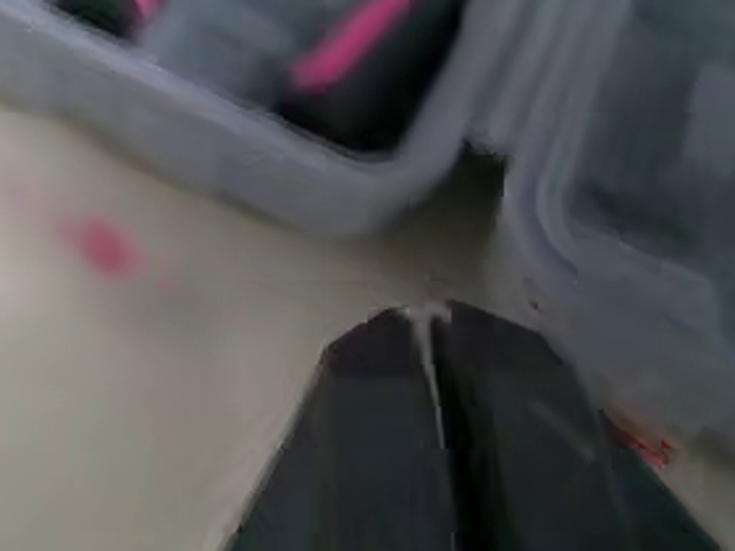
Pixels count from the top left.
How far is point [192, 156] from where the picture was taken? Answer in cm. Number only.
14.3
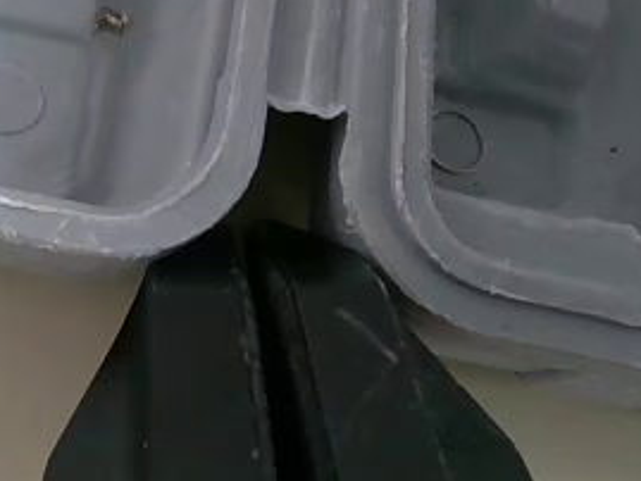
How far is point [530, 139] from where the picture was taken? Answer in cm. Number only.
11.5
